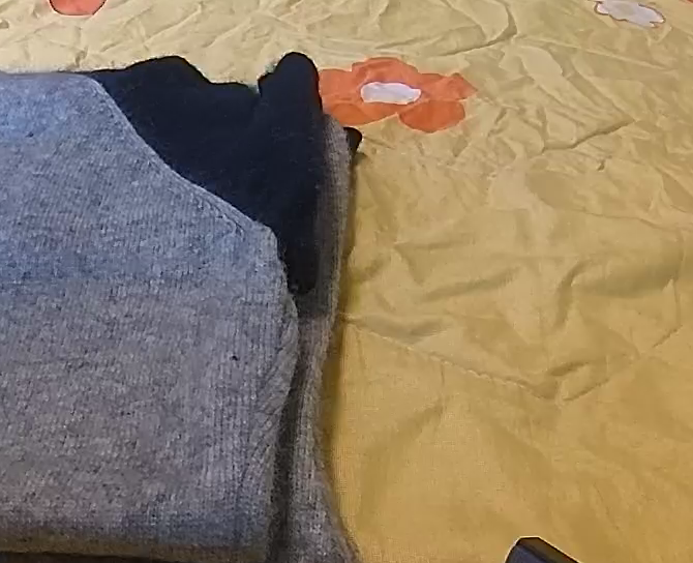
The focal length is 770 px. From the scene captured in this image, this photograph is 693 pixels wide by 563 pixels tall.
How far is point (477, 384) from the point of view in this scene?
0.233 metres

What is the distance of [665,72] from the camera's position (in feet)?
1.539

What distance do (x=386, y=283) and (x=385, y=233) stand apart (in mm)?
31

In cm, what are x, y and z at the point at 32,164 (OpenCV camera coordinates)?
(-10.8, -4.3, 25.3)

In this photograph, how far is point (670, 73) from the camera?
46.9 centimetres

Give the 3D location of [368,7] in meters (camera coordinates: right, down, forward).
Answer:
(0.019, -0.195, 0.526)

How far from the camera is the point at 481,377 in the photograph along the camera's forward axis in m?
0.237

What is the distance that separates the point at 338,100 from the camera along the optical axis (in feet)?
1.295

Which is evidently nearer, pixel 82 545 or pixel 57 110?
pixel 82 545

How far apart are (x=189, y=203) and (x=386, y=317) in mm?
74

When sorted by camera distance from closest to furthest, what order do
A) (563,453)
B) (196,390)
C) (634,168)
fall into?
(196,390) → (563,453) → (634,168)

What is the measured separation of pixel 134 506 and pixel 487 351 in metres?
0.131

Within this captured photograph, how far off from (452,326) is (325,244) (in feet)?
0.163

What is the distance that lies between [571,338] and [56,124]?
201 mm

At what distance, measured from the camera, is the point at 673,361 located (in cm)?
24.6

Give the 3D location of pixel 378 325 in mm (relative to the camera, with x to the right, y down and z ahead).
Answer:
(10, 14, 252)

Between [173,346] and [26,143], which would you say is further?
[26,143]

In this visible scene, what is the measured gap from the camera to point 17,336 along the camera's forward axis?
21.0 cm

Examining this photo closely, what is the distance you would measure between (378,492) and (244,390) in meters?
0.048

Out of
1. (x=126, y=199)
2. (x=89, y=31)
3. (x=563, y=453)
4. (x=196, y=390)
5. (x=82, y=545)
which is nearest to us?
(x=82, y=545)

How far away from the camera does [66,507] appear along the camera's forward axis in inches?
6.11

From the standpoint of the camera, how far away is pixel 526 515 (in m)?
0.196

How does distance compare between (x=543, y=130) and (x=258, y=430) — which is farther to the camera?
(x=543, y=130)
